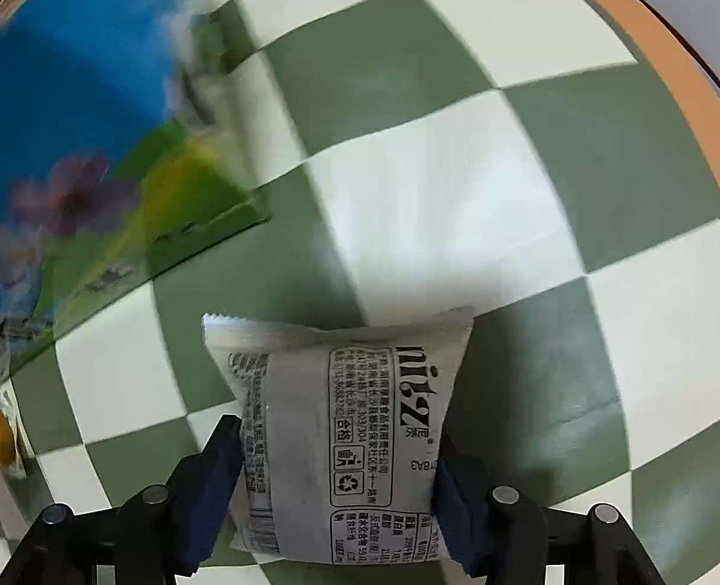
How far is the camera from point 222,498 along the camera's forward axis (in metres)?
0.080

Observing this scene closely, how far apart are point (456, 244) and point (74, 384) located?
0.195 metres

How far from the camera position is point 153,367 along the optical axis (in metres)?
0.134

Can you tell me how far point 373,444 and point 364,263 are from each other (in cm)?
5.8

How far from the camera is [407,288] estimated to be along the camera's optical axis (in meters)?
0.116

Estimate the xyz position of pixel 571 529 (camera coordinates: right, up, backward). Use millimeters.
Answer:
(52, -53, -62)

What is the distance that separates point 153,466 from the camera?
13.1cm

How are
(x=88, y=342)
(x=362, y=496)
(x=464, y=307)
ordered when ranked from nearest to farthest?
(x=362, y=496) → (x=464, y=307) → (x=88, y=342)

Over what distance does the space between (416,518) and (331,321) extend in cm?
6.8

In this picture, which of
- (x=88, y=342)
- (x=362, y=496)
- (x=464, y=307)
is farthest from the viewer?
(x=88, y=342)

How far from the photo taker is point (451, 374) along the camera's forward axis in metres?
0.093

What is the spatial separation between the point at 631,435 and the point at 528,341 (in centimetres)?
5.3

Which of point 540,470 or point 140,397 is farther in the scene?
point 140,397

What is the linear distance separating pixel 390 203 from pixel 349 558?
0.113 metres

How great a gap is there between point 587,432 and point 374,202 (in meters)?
0.105

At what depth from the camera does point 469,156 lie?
4.59 inches

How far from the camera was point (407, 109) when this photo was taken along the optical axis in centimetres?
12.3

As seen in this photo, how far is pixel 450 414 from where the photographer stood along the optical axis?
4.32 inches

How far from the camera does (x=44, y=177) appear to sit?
70mm

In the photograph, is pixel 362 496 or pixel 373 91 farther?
pixel 373 91

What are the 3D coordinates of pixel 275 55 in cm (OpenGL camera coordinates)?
(-3.6, 11.0, -13.9)

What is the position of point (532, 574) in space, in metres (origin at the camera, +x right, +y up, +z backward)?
(0.034, -0.050, -0.047)

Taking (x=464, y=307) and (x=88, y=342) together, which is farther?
(x=88, y=342)
